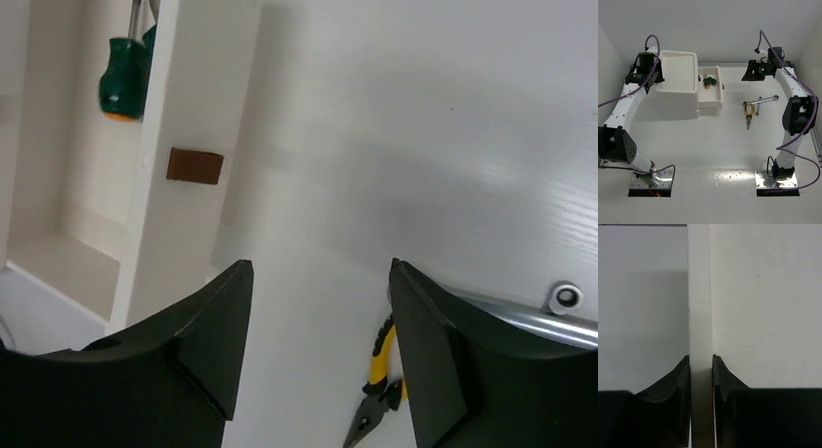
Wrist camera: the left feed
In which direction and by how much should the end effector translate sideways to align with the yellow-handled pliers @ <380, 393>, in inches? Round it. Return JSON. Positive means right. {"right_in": 2}
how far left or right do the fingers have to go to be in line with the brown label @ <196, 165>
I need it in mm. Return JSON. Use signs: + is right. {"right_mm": -82}
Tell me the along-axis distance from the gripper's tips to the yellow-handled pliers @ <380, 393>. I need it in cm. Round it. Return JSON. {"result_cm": 2}
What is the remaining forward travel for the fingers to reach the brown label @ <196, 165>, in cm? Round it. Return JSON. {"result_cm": 11}
